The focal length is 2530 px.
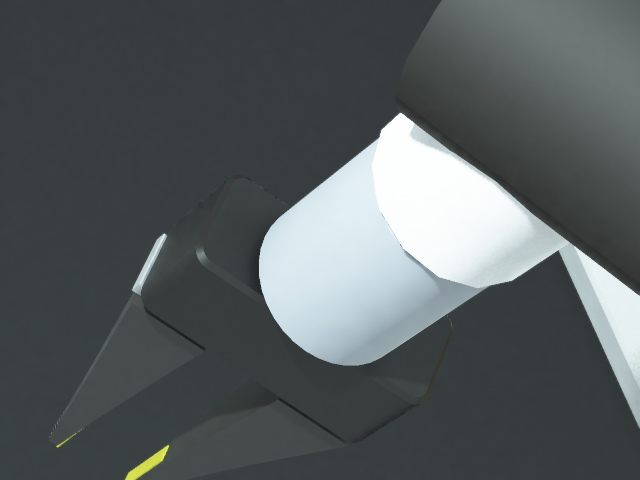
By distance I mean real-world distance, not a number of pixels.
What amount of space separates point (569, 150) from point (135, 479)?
31.6 cm

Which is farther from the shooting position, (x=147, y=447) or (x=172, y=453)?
(x=147, y=447)

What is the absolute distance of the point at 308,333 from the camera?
74.7 centimetres

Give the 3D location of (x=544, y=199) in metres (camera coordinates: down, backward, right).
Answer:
(-0.010, -0.644, 0.057)

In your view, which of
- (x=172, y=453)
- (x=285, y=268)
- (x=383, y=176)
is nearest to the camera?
(x=383, y=176)

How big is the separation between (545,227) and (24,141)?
4.507 feet

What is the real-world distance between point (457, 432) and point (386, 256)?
1239mm

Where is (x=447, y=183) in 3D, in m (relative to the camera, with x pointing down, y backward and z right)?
(-0.015, -0.674, 0.034)

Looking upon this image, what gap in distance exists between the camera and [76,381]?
6.361 feet

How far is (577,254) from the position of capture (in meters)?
1.067

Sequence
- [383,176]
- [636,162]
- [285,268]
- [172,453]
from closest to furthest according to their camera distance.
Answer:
[636,162], [383,176], [285,268], [172,453]

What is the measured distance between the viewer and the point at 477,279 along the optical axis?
27.55 inches

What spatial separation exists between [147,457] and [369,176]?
48.56 inches

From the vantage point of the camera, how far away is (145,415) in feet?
6.334

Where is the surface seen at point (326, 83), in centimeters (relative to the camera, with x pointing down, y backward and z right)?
(-12.6, -203.7, 0.5)

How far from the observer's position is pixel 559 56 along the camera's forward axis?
0.626 metres

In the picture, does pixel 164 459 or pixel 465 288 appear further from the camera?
pixel 164 459

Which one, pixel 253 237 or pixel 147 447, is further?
pixel 147 447

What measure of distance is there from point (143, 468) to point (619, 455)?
3.543 ft

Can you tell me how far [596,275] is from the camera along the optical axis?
3.481ft

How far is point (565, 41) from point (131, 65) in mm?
1430

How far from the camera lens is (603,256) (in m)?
0.644

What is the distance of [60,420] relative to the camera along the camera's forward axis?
0.883 m
